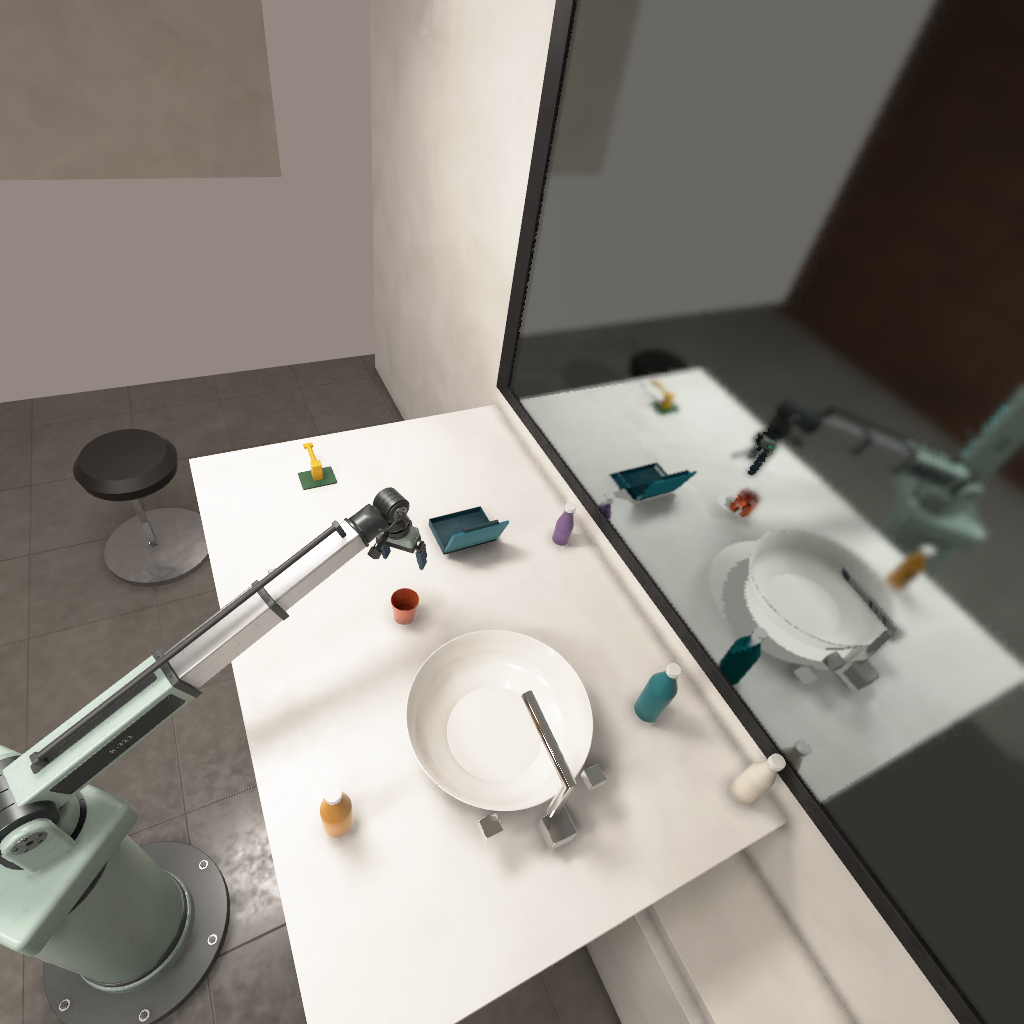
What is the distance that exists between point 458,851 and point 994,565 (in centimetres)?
113.7

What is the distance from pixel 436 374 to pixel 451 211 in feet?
2.559

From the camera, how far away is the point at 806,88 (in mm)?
1001

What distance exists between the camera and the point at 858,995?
4.619ft

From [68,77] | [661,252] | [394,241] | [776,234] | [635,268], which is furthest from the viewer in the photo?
[68,77]

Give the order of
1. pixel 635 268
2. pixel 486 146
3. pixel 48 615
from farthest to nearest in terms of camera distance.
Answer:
pixel 48 615, pixel 486 146, pixel 635 268

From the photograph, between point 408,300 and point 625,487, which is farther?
point 408,300

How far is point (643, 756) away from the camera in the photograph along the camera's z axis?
1.533 metres

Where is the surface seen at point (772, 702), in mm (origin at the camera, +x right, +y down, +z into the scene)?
(593, 434, 1397)

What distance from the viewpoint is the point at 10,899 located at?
1167 millimetres

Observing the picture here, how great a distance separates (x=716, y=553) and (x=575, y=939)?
0.872 metres

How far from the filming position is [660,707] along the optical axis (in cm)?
153.0

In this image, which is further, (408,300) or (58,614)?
(408,300)

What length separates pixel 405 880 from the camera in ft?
4.184

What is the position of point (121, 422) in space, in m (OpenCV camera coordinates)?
(-2.098, -0.481, 3.298)

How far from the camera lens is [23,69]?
180.51 inches

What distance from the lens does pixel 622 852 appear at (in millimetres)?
1374

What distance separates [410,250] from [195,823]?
8.190 feet

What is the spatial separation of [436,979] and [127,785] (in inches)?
59.35

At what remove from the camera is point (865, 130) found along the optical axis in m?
0.935

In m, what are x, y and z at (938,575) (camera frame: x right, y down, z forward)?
(0.689, 0.103, 0.992)

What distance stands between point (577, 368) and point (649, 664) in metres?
0.873
